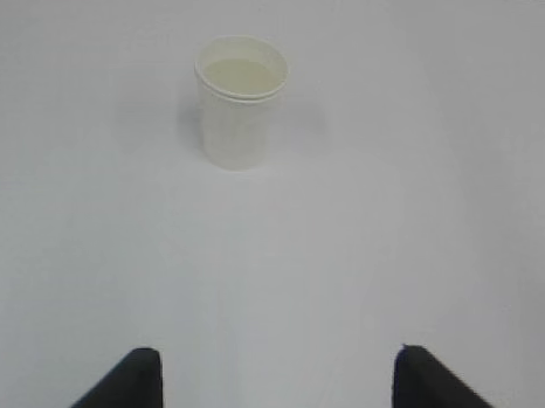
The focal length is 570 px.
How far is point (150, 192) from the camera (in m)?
0.45
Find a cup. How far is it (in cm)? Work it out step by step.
Pixel: (240, 70)
Opposite edges: (241, 36), (241, 170)
Apparent size = 170 - 36 = 134 px
True size ~ 10.4 cm
Distance from the camera = focal length * true size / apparent size = 570 * 10.4 / 134 = 44.2 cm
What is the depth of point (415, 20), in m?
0.65
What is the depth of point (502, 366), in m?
0.40
